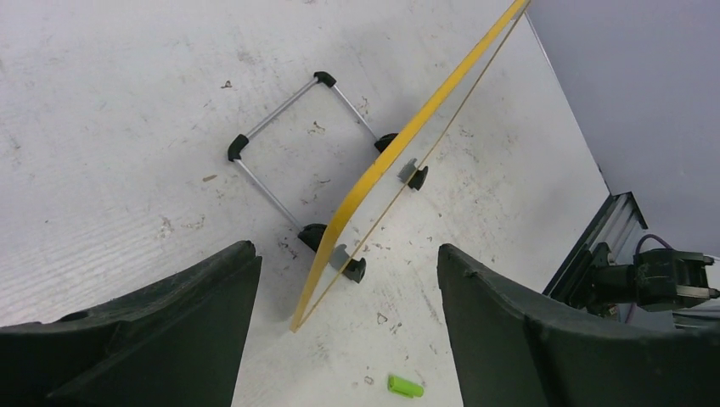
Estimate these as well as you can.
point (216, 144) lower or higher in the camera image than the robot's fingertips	higher
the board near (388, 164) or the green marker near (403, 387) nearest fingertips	board
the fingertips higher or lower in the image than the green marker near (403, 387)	higher
